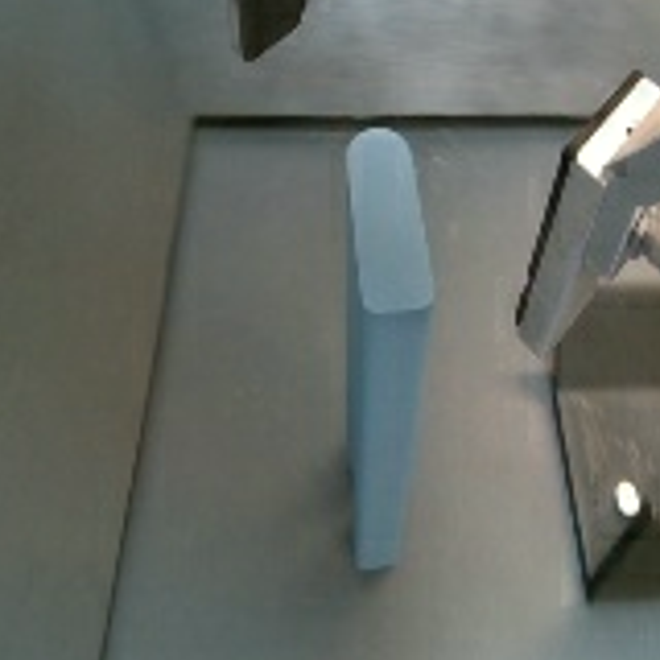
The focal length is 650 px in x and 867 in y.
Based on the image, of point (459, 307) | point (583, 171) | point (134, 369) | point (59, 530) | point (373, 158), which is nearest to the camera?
point (583, 171)

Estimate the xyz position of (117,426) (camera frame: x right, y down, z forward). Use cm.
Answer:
(-9.9, 3.4, 30.7)

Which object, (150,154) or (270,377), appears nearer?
(270,377)

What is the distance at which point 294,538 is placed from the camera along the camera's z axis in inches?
11.81

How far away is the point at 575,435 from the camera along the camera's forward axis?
31.1 cm

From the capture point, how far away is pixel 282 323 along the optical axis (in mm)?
350

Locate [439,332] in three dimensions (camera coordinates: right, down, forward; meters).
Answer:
(0.059, 0.001, 0.346)

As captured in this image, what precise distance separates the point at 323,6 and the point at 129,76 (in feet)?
0.40

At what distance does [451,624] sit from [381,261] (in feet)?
0.52

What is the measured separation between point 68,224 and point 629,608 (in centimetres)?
29.1

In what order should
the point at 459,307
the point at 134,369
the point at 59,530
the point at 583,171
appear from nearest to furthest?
the point at 583,171
the point at 59,530
the point at 134,369
the point at 459,307

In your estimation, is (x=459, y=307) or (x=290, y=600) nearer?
(x=290, y=600)

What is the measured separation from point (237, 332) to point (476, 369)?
0.13 meters

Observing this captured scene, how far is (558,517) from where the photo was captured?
30.1 cm

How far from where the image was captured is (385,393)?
0.642ft

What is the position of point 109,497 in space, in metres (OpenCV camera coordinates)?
(-0.099, 0.056, 0.295)

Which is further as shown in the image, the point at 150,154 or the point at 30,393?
the point at 150,154

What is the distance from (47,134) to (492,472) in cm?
25.0

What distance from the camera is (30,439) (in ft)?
0.90

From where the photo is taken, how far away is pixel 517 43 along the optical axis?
0.39 m

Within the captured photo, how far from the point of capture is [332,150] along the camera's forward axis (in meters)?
0.40

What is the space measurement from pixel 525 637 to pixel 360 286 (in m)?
0.17

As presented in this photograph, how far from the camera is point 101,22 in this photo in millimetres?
365
